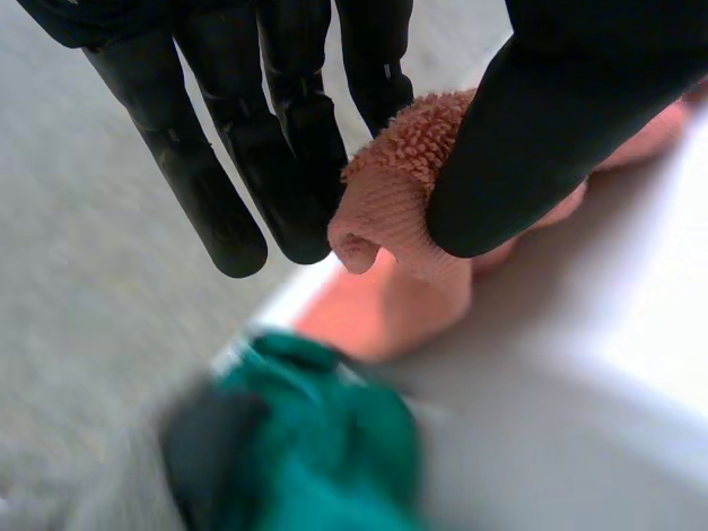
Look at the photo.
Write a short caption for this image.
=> Black robotic hand gripping pink fabric
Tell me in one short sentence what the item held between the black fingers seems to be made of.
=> It seems to be made of soft, looped terry-like fabric.
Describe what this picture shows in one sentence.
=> A black robotic hand pinches a salmon-pink fabric item over a white surface, with a blurry green cloth and something dark and grey nearby.
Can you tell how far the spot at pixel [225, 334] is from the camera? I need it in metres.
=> That's 0.583 m.
